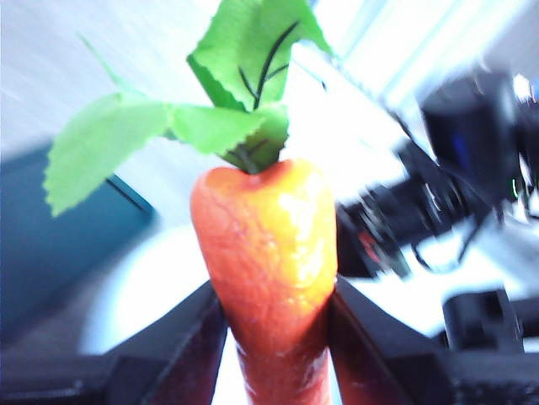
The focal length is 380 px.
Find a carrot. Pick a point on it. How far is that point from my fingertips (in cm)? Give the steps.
Where the fingertips would meet: pixel (275, 280), depth ≈ 13.3 cm
Carrot: pixel (269, 262), depth ≈ 9.2 cm
Ahead = object depth - fingertip depth = 9.2 - 13.3 = -4.1 cm
Right of the fingertips ≈ -0.1 cm
Down from the fingertips ≈ -1.3 cm
Straight-line distance = sqrt(ahead^2 + right^2 + down^2) = sqrt((-4.1)^2 + (-0.1)^2 + (-1.3)^2) = 4.3 cm
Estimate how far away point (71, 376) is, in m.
0.062
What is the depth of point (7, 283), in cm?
33.0
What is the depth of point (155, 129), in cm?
7.3
